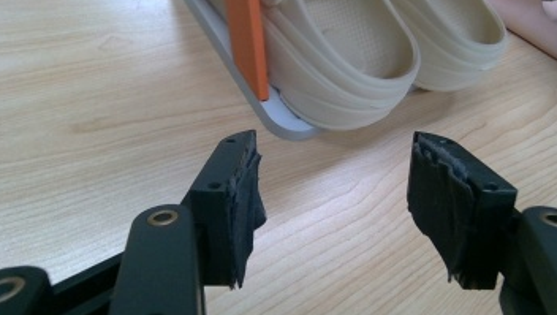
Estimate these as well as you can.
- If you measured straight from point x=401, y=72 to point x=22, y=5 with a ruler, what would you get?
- Close to 24.5 cm.
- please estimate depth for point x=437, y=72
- Close to 25.3 cm.
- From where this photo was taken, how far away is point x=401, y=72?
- Approximately 21.3 cm.
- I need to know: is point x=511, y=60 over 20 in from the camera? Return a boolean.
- false
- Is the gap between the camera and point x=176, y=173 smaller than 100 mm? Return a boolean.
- false
